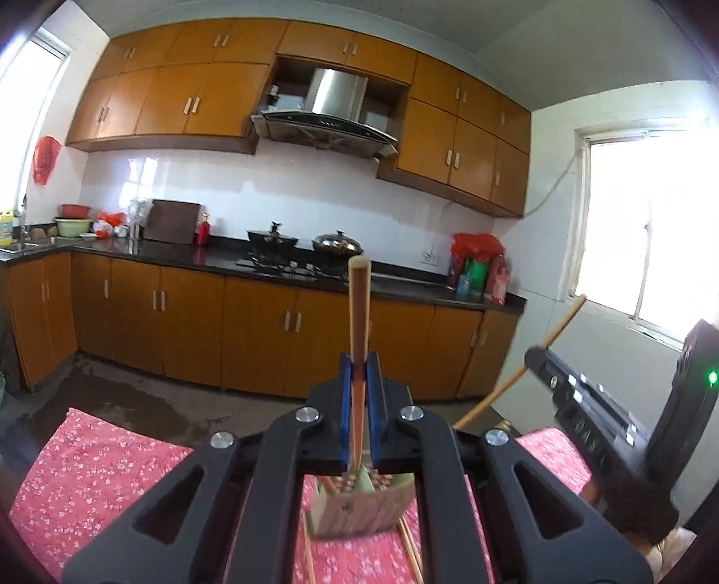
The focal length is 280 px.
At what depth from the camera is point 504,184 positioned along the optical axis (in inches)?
67.18

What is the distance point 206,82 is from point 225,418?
195.1 centimetres

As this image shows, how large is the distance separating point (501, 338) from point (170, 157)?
272.5 cm

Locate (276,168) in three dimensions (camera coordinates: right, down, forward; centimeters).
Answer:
(-55.6, -85.2, 169.8)

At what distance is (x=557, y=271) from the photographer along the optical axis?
1.478m

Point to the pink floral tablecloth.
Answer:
[98,467]

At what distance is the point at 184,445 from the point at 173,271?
2.818 ft

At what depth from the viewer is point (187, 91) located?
109.3cm

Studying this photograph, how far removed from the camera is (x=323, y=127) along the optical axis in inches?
51.69

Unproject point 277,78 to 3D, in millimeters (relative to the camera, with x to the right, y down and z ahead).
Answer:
(-565, -1519, 1454)

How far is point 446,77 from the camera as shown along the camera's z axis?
141.8 cm

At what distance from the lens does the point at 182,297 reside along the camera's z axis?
1.220 metres

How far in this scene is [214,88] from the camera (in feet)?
3.733

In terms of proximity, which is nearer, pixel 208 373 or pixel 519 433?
pixel 208 373

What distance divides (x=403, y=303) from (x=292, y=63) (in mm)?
1682

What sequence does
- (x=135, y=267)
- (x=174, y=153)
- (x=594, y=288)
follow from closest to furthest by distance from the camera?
(x=135, y=267)
(x=594, y=288)
(x=174, y=153)

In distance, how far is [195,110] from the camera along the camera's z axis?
1151 millimetres
